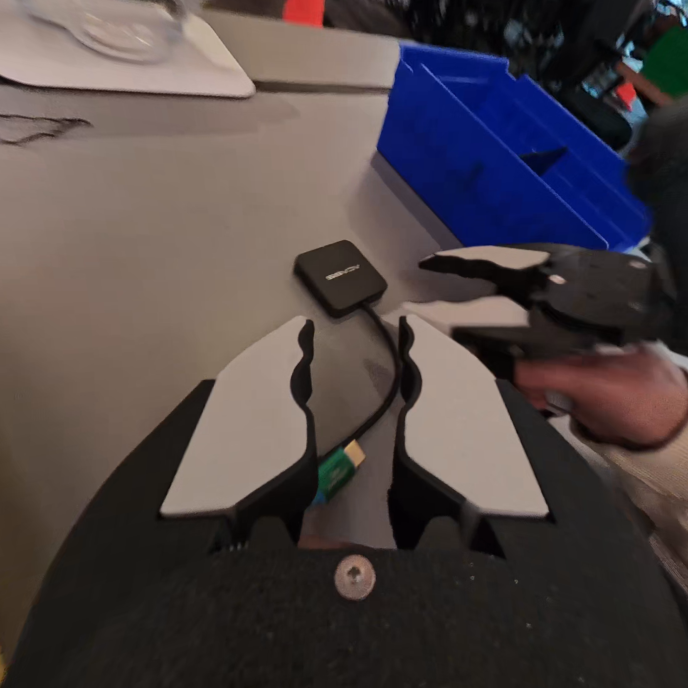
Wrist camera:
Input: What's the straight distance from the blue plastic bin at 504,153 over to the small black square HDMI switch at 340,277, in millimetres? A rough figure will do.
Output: 184
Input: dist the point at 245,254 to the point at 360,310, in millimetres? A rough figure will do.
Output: 103
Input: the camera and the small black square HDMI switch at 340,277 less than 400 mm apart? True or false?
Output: True.
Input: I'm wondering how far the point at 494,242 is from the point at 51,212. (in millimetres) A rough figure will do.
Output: 368
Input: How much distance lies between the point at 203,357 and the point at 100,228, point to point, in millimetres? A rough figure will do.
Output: 124
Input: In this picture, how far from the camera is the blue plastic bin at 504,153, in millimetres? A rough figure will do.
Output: 288
